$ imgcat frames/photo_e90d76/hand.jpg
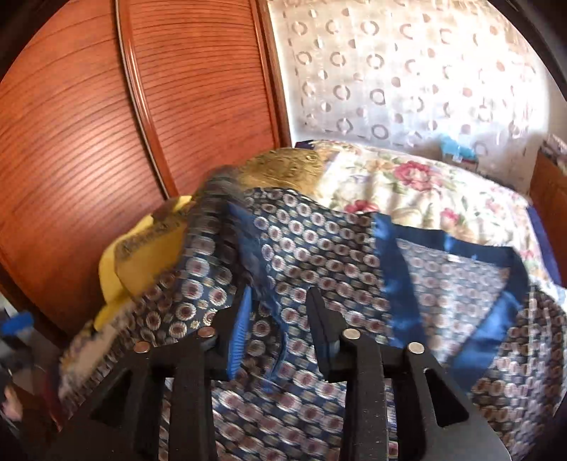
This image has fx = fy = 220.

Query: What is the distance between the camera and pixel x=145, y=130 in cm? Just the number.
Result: 54.1
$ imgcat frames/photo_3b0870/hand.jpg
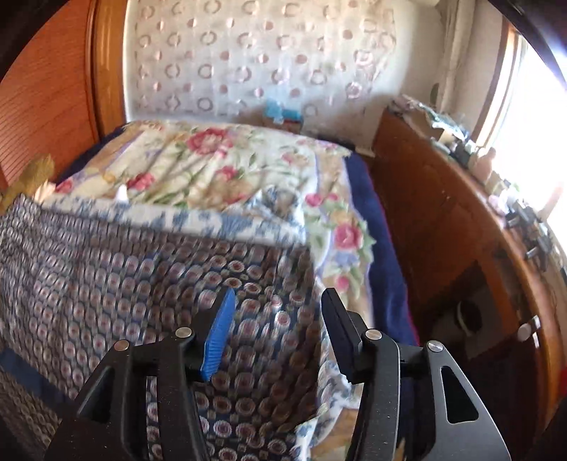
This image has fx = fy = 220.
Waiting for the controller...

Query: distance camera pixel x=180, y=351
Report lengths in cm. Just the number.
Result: 6.1
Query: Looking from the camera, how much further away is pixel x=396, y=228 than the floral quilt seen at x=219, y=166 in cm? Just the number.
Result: 49.6
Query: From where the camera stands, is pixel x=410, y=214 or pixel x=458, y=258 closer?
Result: pixel x=458, y=258
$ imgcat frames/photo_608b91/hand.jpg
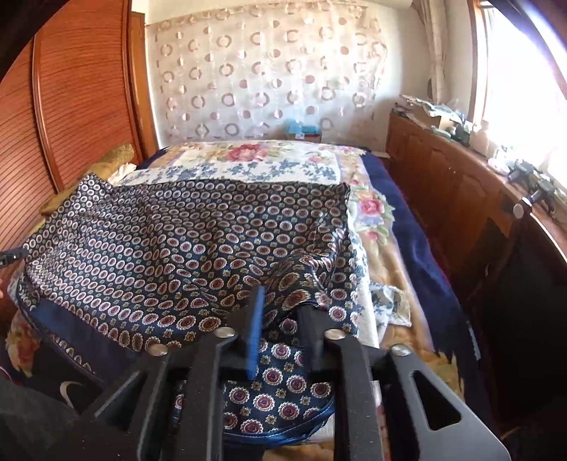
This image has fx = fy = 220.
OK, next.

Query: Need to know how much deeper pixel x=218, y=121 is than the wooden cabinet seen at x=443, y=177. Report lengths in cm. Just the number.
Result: 88.2
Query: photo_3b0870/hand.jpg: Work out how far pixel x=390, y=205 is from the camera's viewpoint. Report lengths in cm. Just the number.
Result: 145.3
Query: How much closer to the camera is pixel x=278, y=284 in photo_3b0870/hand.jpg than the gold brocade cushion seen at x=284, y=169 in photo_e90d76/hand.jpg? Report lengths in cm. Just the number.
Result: 9.1
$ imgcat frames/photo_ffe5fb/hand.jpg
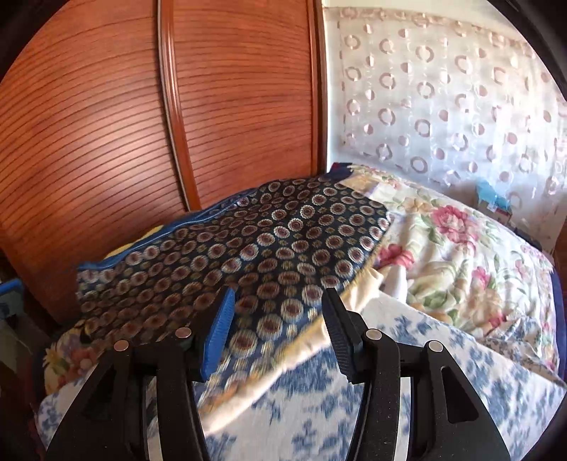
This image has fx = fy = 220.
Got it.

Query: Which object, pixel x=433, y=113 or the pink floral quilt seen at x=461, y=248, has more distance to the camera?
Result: pixel x=433, y=113
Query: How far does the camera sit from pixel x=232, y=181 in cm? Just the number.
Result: 79.5
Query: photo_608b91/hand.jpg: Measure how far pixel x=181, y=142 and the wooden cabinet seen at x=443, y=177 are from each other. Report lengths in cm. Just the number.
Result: 243.6
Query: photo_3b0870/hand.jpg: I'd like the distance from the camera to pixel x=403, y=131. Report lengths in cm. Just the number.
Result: 129.4
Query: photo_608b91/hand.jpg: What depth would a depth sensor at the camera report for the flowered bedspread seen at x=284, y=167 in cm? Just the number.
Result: 44.1
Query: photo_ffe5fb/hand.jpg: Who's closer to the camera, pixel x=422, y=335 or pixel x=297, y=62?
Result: pixel x=422, y=335
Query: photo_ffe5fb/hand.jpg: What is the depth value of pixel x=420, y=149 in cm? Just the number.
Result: 137.6
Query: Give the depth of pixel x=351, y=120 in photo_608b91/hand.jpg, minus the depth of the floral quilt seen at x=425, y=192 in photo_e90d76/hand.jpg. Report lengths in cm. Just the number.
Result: 104.6
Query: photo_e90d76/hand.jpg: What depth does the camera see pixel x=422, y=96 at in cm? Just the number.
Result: 116.5
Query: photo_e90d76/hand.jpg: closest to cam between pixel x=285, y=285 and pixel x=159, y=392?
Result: pixel x=159, y=392
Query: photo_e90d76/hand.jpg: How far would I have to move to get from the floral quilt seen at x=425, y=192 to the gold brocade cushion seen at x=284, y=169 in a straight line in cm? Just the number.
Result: 76.3
